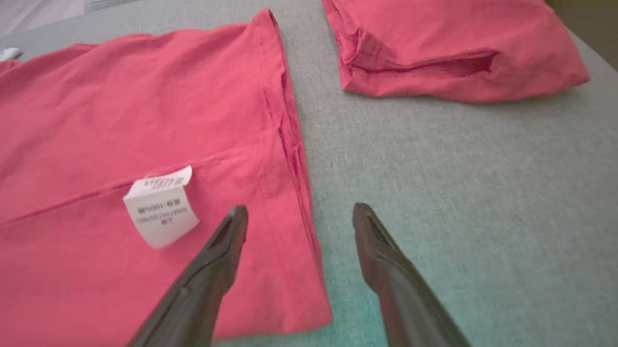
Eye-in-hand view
Give the depth of the surface at (128,63) relative to the camera.
A) 11 cm
B) 20 cm
B
Is it more than 40 cm from the camera to the folded garment at (447,35)?
A) Yes
B) No
B
Work out how far the surface at (403,42) is from the camera's viewpoint.
A) 9 cm
B) 35 cm
C) 18 cm
C
Depth estimate for the surface at (255,33), please.
A) 10 cm
B) 21 cm
B
Determine whether the surface at (188,41) is positioned farther from the camera than the surface at (536,344).
A) No
B) Yes
B
Which of these two is further from the camera: the surface at (288,338), the surface at (331,191)?
A) the surface at (288,338)
B) the surface at (331,191)
B
how far between the surface at (331,191) and the surface at (188,41)
A) 47 cm
B) 17 cm
C) 28 cm
D) 79 cm
B
